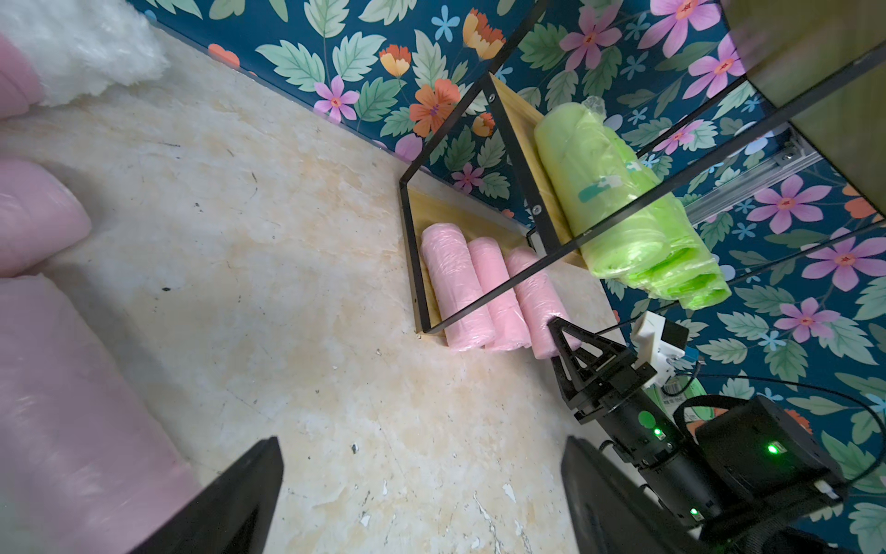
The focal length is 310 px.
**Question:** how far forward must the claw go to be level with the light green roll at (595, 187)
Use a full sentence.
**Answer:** The forward offset of the light green roll at (595, 187) from the gripper's fingertips along the gripper's pointing direction is 16.7 cm.

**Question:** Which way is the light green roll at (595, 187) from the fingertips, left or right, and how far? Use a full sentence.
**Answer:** The lateral shift required before the jaws line up with the light green roll at (595, 187) is 12.2 cm to the right.

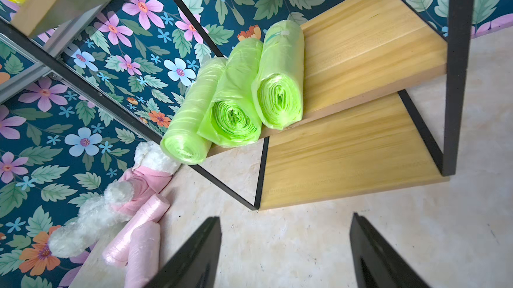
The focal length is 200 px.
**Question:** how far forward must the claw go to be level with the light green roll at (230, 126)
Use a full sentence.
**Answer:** The forward offset of the light green roll at (230, 126) from the gripper's fingertips along the gripper's pointing direction is 10.9 cm.

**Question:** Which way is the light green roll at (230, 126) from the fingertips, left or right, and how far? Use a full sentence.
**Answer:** The lateral shift required before the jaws line up with the light green roll at (230, 126) is 5.1 cm to the left.

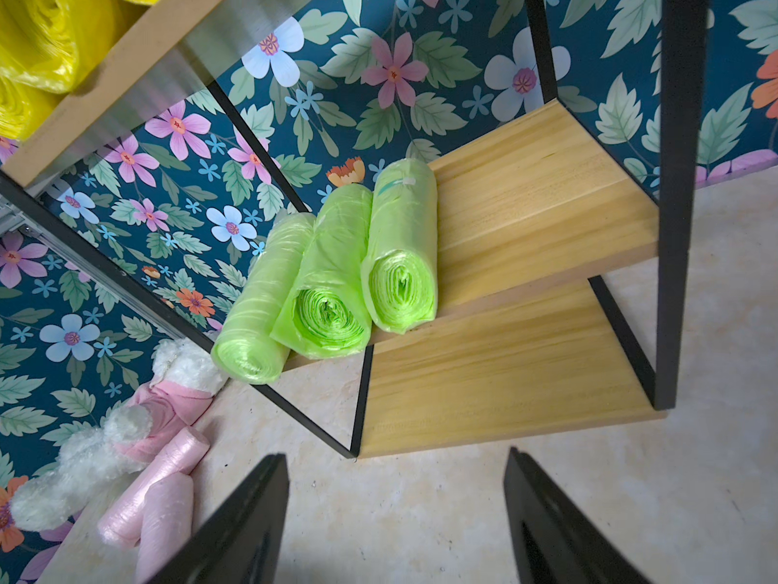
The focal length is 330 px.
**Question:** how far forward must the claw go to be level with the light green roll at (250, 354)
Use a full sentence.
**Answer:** The forward offset of the light green roll at (250, 354) from the gripper's fingertips along the gripper's pointing direction is 10.8 cm.

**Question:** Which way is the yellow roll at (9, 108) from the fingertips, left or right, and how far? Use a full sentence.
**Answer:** The lateral shift required before the jaws line up with the yellow roll at (9, 108) is 16.7 cm to the left.

